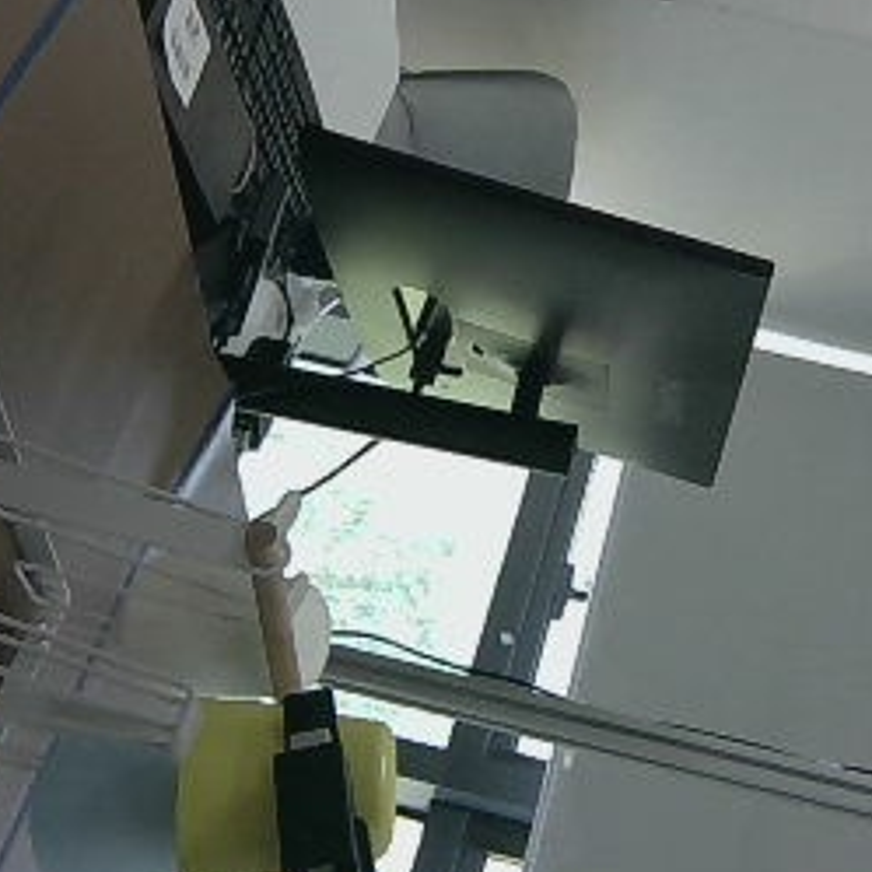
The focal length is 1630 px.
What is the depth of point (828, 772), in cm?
133.3
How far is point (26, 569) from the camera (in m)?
0.834
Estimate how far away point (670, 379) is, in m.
1.203
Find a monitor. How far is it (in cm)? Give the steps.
Position in the image: (530, 306)
Edges: (325, 251), (741, 374)
Span in pixels = √((741 − 325)² + (374 − 251)²) = 434 px
Physical span ≈ 31.3 cm
Depth = focal length × physical span ÷ span in pixels = 1630 × 31.3 ÷ 434 = 117.6 cm
